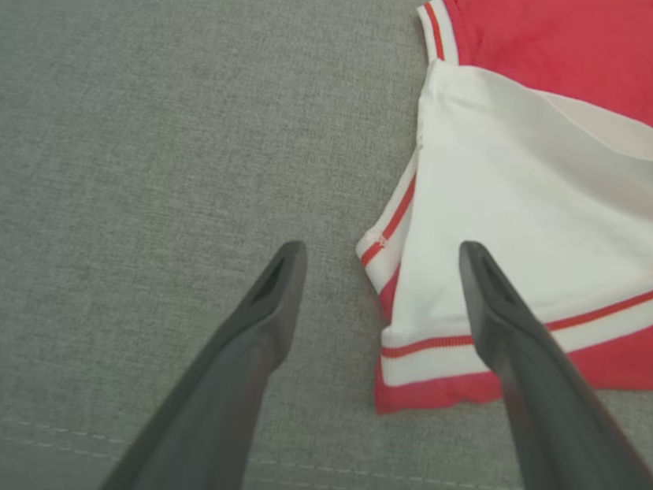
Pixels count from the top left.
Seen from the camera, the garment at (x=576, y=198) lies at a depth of 0.141 meters.
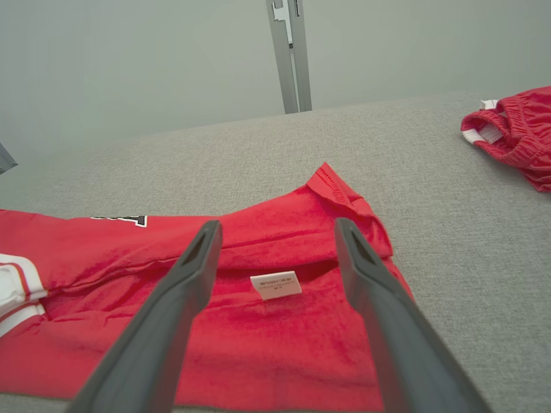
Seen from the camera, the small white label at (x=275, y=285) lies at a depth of 0.170 meters.
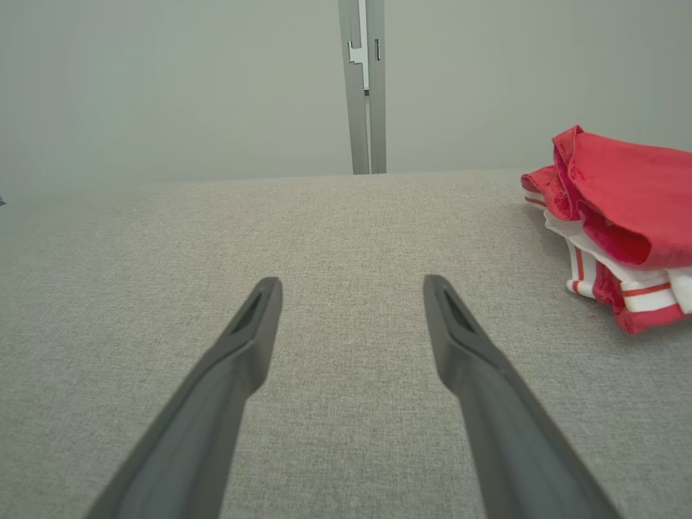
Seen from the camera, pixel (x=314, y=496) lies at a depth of 0.169 meters.
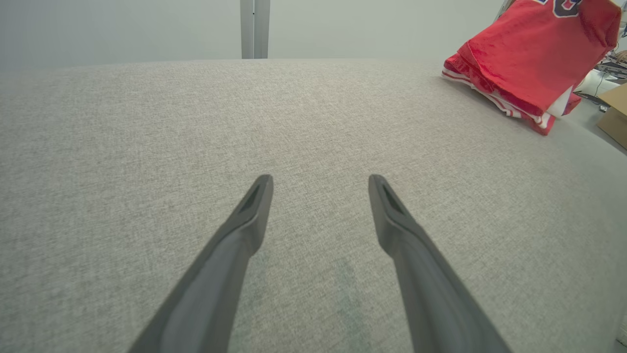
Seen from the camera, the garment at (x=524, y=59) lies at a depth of 0.324 meters.
